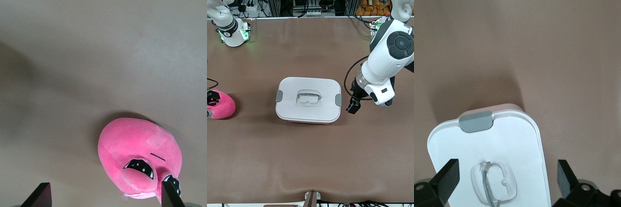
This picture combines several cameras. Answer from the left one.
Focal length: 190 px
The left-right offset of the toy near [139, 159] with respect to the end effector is 5 centimeters to the right.
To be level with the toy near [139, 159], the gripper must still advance 17 centimeters.
